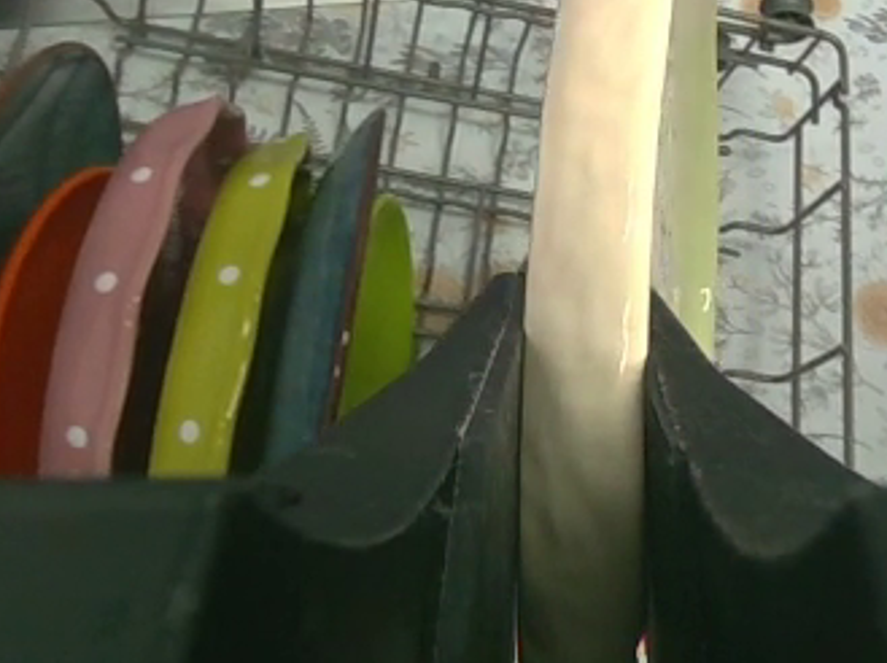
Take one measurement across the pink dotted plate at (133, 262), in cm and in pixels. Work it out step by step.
Actual span: about 3.1 cm
Edges: (77, 269), (177, 302)
Apparent span = sqrt((177 - 77)^2 + (302 - 269)^2) = 105 px
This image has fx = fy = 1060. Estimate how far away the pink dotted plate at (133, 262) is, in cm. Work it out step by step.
Distance from the camera = focal length * actual span / apparent span = 1060 * 3.1 / 105 = 31.3 cm
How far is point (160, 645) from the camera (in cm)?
3.2
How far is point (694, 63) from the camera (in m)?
0.249
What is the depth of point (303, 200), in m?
0.367
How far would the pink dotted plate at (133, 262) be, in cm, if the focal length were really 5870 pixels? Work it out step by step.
Distance from the camera = focal length * actual span / apparent span = 5870 * 3.1 / 105 = 173.3 cm
